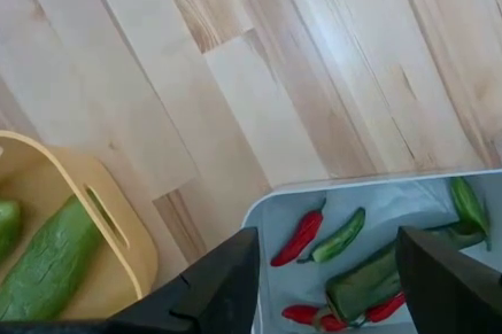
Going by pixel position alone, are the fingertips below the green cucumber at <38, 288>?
No.
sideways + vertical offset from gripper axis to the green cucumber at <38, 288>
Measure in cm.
To center the green cucumber at <38, 288> on the tool axis, the gripper moves 18.8 centimetres to the left and 10.5 centimetres down.
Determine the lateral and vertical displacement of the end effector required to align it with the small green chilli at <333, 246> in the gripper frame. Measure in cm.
It's 1.9 centimetres to the right and 9.3 centimetres down in the gripper's frame.
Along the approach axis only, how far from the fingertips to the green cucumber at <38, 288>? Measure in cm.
Estimated 11.8 centimetres.
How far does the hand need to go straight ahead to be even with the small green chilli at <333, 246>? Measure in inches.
Approx. 6.2 inches.
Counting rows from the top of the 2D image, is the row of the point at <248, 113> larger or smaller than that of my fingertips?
The row number is smaller for the point at <248, 113>.
